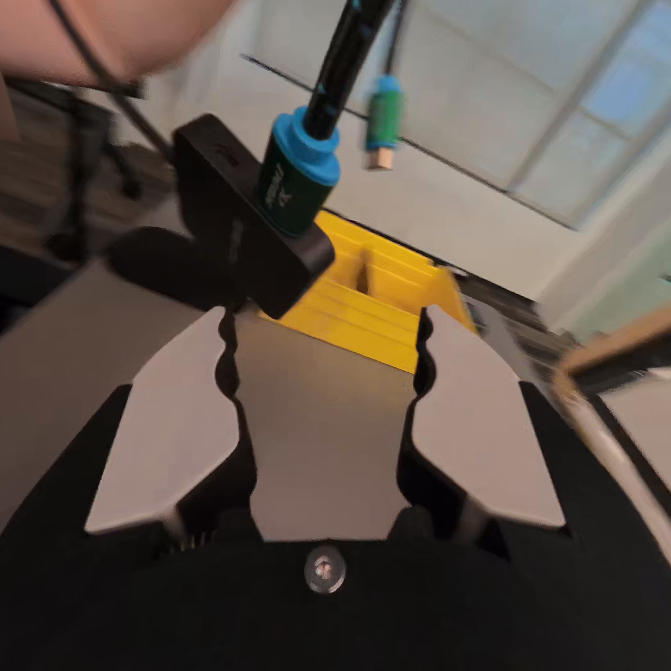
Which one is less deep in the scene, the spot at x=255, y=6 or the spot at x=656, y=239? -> the spot at x=255, y=6
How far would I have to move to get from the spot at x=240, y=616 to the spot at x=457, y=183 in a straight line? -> roughly 3.18 m
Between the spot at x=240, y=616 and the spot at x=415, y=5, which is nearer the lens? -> the spot at x=240, y=616
